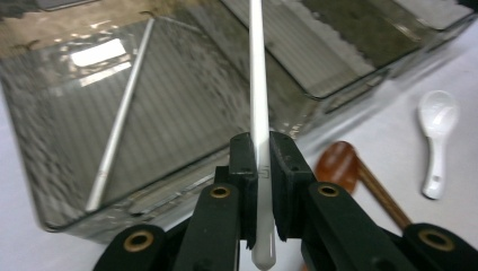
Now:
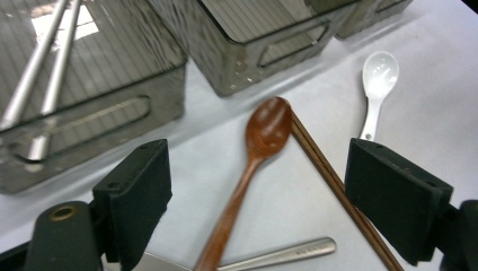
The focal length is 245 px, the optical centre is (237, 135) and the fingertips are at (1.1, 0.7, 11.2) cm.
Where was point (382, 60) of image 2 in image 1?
[440, 99]
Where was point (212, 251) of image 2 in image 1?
out of view
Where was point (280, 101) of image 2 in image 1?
[346, 146]
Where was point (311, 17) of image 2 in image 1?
[377, 69]
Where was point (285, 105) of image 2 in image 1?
[352, 150]
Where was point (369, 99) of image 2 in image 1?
[431, 139]
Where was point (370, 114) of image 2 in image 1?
[435, 155]
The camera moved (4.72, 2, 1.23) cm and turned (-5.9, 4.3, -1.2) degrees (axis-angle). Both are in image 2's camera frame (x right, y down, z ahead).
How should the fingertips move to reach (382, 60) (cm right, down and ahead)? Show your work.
Match in image 1: (440, 99)
Lens distortion: small
Without the rotation = (440, 99) rotated by (5.9, -4.3, 1.2) degrees = (415, 80)
Disparity in x = 415 − 382 = 33 px
Pixels from centre = 415 − 237 = 178 px
Depth = (focal length × move right − pixels from centre × move ahead) ÷ disparity = (245 × 4.72 − 178 × 1.23) ÷ 33 = (1156.4 − 218.94) ÷ 33 = 937.46 ÷ 33 = 28.4 cm
Right of the camera ≈ 17.0 cm
Down from the camera ≈ -8.8 cm
Offset = (right, down, depth) − fingertips = (17.0, -8.8, 28.4) − (1.1, 0.7, 11.2) = (15.9, -9.5, 17.2) cm
Would the fingertips close on that exact spot? no
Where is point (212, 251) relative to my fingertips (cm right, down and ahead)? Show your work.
Match in image 1: out of view, so can't triangulate
Estimated depth ≈ 17.7 cm
Right of the camera = (x − centre x) × depth ÷ focal length = (212 − 237) × 17.7 ÷ 245 = -1.8 cm
Down from the camera = (y − centre y) × depth ÷ focal length = (251 − 135) × 17.7 ÷ 245 = 8.4 cm
Offset = (right, down, depth) − fingertips = (-1.8, 8.4, 17.7) − (1.1, 0.7, 11.2) = (-2.9, 7.7, 6.5) cm
Would the fingertips close on that exact spot? no
